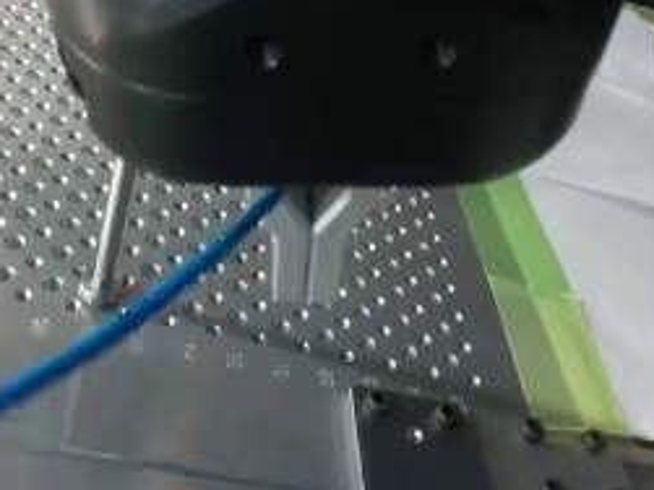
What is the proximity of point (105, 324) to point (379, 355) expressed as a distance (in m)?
0.121

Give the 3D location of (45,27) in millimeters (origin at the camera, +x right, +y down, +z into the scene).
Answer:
(-173, -135, 476)

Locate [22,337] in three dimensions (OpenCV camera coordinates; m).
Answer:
(-0.117, 0.036, 0.296)

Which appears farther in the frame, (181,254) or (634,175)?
(634,175)

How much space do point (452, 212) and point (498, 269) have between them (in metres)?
0.047

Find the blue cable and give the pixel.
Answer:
(22, 384)

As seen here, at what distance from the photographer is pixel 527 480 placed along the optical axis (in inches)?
12.92

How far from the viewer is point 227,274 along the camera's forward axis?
0.361m

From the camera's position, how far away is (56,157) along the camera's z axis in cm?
38.4

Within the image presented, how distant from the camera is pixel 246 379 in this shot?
319 mm

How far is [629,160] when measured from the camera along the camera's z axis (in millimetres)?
614

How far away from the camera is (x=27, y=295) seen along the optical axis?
12.38 inches

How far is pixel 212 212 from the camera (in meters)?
0.392

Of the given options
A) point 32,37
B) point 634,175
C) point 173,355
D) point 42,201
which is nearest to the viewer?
point 173,355

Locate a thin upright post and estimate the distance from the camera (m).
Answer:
(113,233), 0.304 m

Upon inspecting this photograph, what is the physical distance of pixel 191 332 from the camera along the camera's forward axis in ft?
1.073

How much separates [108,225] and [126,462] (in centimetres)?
9.0

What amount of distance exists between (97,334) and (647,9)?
0.845m

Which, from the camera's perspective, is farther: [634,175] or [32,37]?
[634,175]
